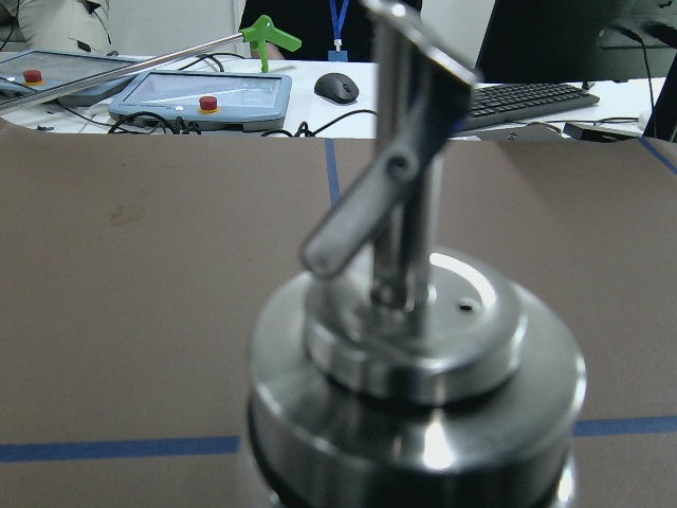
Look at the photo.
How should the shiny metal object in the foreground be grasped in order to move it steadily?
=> Firmly around its wide body, kept upright.
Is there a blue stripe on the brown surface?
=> Yes, there is.
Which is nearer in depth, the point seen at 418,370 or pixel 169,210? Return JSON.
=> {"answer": "point seen at 418,370"}
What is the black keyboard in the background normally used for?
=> It is used to type text and commands into a computer.
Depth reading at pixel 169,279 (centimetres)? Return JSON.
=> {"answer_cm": 36.7}
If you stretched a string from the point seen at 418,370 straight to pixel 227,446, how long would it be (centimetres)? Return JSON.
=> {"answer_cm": 17.1}
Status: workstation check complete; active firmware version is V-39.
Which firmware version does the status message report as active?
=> V-39
